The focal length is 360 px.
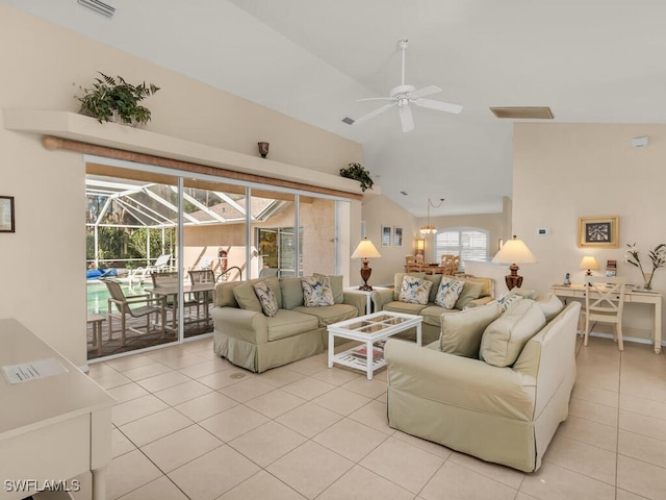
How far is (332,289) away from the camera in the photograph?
17.0 ft

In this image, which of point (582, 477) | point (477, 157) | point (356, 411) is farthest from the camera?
point (477, 157)

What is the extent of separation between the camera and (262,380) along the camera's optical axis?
11.8 ft

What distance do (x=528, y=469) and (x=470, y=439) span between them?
333 mm

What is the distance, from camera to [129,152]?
4.23 metres

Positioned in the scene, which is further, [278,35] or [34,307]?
[278,35]

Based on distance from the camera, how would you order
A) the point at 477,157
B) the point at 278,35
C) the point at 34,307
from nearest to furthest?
the point at 34,307, the point at 278,35, the point at 477,157

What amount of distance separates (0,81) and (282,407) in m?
3.96

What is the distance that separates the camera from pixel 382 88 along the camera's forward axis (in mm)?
5711

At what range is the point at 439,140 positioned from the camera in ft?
24.5

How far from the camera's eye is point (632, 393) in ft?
11.0

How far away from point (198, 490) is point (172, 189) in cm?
390

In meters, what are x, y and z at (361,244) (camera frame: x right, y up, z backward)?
(0.45, 0.09, -5.75)

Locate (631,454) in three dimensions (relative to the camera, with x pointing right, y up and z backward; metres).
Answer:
(1.96, -1.34, -2.38)

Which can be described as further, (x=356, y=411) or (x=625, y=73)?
(x=625, y=73)

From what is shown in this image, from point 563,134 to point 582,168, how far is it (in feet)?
1.98

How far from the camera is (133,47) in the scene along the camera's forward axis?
163 inches

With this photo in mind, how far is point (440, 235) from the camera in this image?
1283 cm

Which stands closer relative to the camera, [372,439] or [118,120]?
[372,439]

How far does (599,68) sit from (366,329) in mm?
3600

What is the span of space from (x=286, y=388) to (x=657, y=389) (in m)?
3.55

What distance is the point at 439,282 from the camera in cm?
530

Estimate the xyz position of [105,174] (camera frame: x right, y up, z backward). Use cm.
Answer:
(-268, 89, -426)
